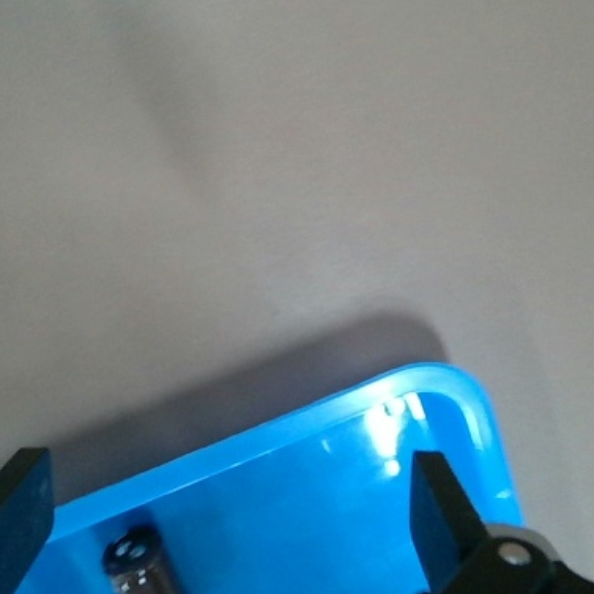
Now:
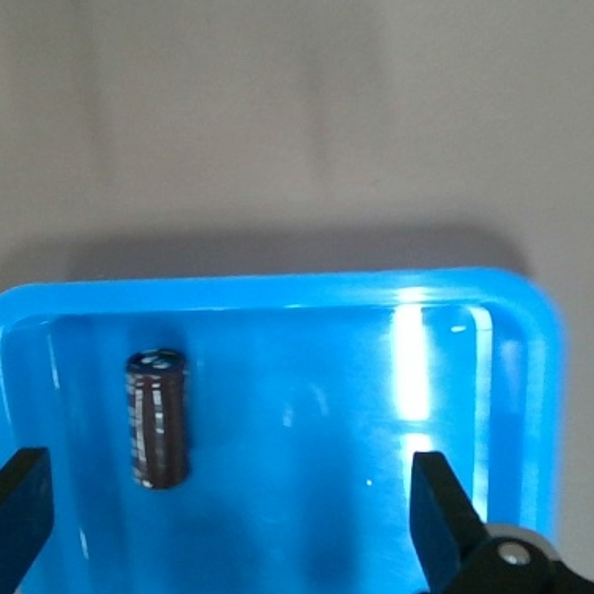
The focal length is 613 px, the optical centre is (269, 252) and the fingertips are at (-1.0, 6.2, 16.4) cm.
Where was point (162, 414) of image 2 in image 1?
out of view
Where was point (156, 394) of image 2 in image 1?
[144, 583]
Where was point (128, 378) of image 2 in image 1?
[111, 581]
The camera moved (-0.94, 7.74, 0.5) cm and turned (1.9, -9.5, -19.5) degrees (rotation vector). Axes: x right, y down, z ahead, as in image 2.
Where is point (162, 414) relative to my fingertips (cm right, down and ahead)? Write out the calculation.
Same point in image 1: out of view, so can't triangulate
Depth ≈ 28.3 cm
Right of the camera = (x - centre x) × depth / focal length = (162 - 269) × 28.3 / 613 = -4.9 cm
Down from the camera = (y - centre y) × depth / focal length = (414 - 252) × 28.3 / 613 = 7.5 cm
Offset = (right, down, depth) - fingertips = (-4.9, 7.5, 28.3) - (-1.0, 6.2, 16.4) = (-3.9, 1.3, 11.9) cm
Between the fingers? no
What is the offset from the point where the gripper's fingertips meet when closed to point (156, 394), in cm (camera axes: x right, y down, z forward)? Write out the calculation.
Same point in image 1: (144, 583)
Lens distortion: small
With the camera's turn undone = (144, 583) rotated by (-1.9, 9.5, 19.5) degrees = (140, 554)
Parallax in y = 554 - 394 = 160 px
Pixels from centre = 554 - 252 = 302 px
Depth = (focal length × move down - pixels from centre × move ahead) / parallax = (613 × 7.74 - 302 × 0.5) / 160 = (4744.62 - 151) / 160 = 4593.62 / 160 = 28.7 cm
Right of the camera = (x - centre x) × depth / focal length = (156 - 269) × 28.7 / 613 = -5.3 cm
Down from the camera = (y - centre y) × depth / focal length = (394 - 252) × 28.7 / 613 = 6.6 cm
Offset = (right, down, depth) - fingertips = (-5.3, 6.6, 28.7) - (-1.0, 6.2, 16.4) = (-4.3, 0.4, 12.3) cm
Between the fingers? no
